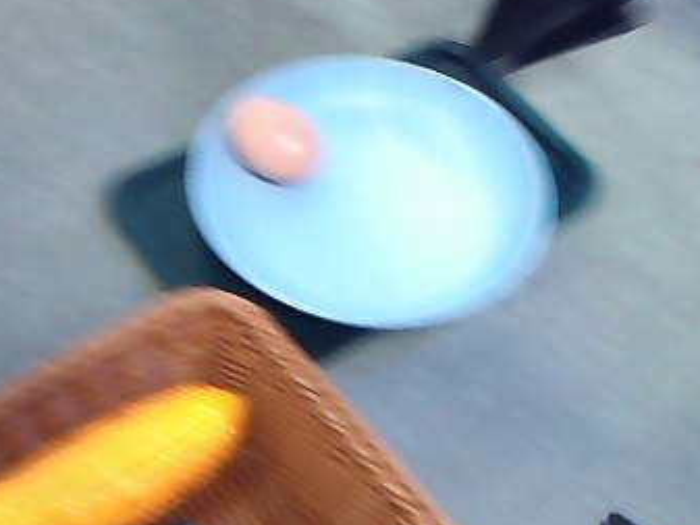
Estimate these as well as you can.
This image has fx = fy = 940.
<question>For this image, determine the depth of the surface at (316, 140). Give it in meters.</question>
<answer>0.57 meters.</answer>
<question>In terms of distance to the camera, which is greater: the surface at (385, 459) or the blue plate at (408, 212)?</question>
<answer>Probably the blue plate at (408, 212).</answer>
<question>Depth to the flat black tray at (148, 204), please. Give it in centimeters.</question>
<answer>Estimated at 57 centimeters.</answer>
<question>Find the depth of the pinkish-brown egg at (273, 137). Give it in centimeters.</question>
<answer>That's 56 centimeters.</answer>
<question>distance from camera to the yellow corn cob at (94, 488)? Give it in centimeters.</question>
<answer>It's 40 centimeters away.</answer>
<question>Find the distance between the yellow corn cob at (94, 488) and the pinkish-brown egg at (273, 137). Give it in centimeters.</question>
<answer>Straight line: 24 centimeters.</answer>
